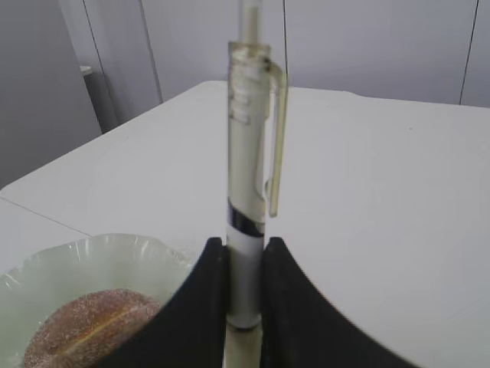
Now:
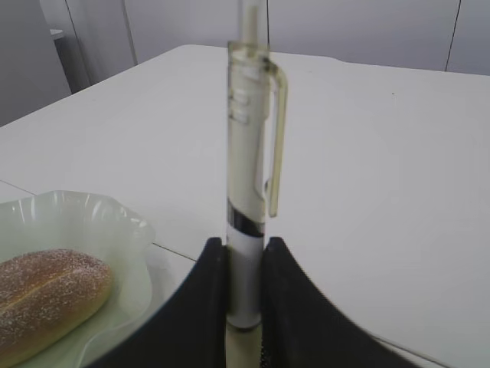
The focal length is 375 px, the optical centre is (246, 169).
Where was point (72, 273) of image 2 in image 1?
[130, 311]
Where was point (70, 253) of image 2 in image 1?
[126, 293]
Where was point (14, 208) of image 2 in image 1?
[71, 247]
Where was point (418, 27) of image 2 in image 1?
[431, 64]
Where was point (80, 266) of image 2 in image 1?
[135, 304]
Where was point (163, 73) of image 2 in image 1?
[189, 111]
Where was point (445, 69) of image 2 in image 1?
[460, 102]
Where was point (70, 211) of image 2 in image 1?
[120, 252]
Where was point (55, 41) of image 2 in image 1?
[84, 77]
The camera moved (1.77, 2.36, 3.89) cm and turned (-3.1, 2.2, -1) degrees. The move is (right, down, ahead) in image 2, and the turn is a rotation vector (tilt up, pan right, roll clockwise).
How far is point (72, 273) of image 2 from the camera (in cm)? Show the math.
Match in image 1: (130, 311)
Lens distortion: small
Without the rotation = (130, 311) rotated by (3.1, -2.2, 1) degrees = (114, 288)
Disparity in x = 114 − 72 = 42 px
Pixels from centre = 114 − 246 = -132 px
Depth = (focal length × move right − pixels from centre × move ahead) ÷ disparity = (375 × 1.77 − (-132) × 3.89) ÷ 42 = (663.75 − (-513.48)) ÷ 42 = 1177.23 ÷ 42 = 28.0 cm
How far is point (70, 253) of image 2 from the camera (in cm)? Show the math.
Match in image 1: (126, 293)
Lens distortion: small
Without the rotation = (126, 293) rotated by (3.1, -2.2, 1) degrees = (110, 270)
Disparity in x = 110 − 70 = 40 px
Pixels from centre = 110 − 246 = -136 px
Depth = (focal length × move right − pixels from centre × move ahead) ÷ disparity = (375 × 1.77 − (-136) × 3.89) ÷ 40 = (663.75 − (-529.04)) ÷ 40 = 1192.79 ÷ 40 = 29.8 cm
